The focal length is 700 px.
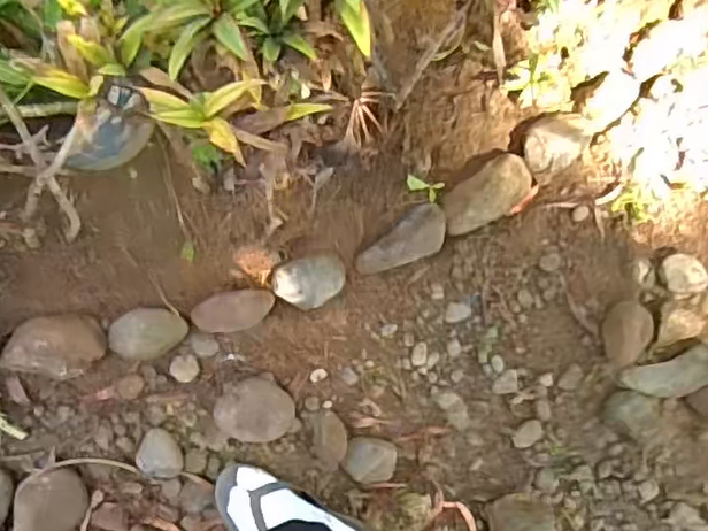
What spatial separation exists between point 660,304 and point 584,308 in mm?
116

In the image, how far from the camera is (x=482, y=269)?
111.8 cm

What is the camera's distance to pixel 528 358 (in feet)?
3.622

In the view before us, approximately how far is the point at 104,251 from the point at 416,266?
0.476 m

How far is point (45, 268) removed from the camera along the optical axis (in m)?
0.982

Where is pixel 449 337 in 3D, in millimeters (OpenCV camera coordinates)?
(147, 112, 1100)

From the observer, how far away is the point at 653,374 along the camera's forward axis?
1079 mm

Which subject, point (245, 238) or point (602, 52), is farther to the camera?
point (602, 52)

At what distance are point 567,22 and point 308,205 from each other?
1.684ft

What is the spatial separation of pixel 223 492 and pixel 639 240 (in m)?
0.756

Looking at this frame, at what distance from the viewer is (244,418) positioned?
3.335 ft

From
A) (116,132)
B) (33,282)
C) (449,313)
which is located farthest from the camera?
(449,313)

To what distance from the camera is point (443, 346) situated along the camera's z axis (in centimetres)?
109.8

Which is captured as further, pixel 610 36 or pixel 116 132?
pixel 610 36

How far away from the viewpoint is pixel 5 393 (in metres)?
0.992

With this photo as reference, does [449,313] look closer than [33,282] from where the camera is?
No

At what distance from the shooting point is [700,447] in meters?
1.114

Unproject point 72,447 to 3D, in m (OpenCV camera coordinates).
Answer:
(-0.421, 0.273, 1.018)

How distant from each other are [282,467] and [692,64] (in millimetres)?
917

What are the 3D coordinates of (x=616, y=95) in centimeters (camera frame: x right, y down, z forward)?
(41.4, -26.9, 115.0)

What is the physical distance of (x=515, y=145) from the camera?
1.142 m

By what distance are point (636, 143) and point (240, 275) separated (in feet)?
2.183

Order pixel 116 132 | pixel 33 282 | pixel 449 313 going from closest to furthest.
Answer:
pixel 116 132 < pixel 33 282 < pixel 449 313
